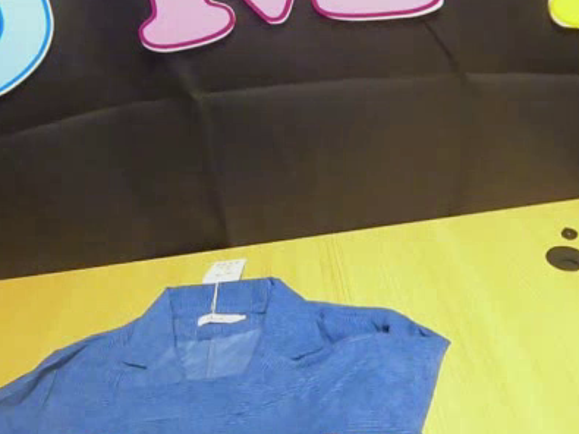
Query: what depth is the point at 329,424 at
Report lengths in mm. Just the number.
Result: 338
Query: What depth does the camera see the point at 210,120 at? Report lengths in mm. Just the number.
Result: 580
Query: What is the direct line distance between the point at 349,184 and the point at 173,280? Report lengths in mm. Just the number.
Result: 291
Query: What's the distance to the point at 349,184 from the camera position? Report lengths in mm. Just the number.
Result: 649
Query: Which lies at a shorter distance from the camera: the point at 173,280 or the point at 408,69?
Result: point at 408,69
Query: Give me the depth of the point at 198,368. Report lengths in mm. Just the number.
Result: 454
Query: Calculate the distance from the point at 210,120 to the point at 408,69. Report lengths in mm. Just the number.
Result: 261
